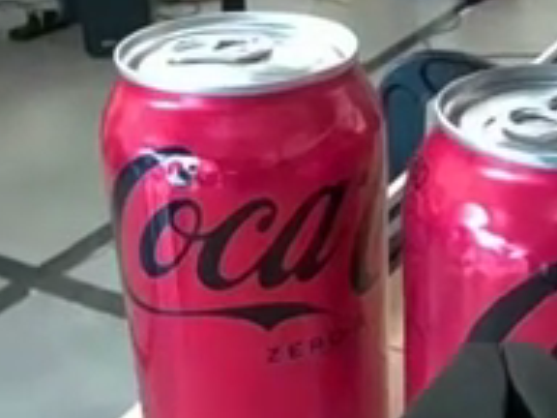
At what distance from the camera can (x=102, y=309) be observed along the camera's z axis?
2.059 metres

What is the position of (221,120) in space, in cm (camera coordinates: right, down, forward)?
(-1.1, -1.8, 19.5)

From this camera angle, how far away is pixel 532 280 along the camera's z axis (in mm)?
153

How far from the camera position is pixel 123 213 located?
215mm

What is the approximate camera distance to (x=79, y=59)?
139.87 inches

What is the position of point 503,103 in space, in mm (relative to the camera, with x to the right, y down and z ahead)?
(43, -20, 174)

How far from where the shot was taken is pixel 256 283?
0.677 ft

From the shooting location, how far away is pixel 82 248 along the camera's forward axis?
2304 millimetres

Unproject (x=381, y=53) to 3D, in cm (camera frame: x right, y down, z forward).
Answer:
(37.9, -55.9, 339.0)

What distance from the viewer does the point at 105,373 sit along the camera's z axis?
185.2 centimetres

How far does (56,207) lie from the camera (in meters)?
2.506

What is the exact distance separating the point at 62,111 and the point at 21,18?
0.970 meters

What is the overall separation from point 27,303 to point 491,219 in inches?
80.26

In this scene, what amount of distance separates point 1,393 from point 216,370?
5.588 feet

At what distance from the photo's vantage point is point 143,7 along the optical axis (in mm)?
3530

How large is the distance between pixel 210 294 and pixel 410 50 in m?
3.286

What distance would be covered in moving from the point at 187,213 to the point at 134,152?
0.017 metres
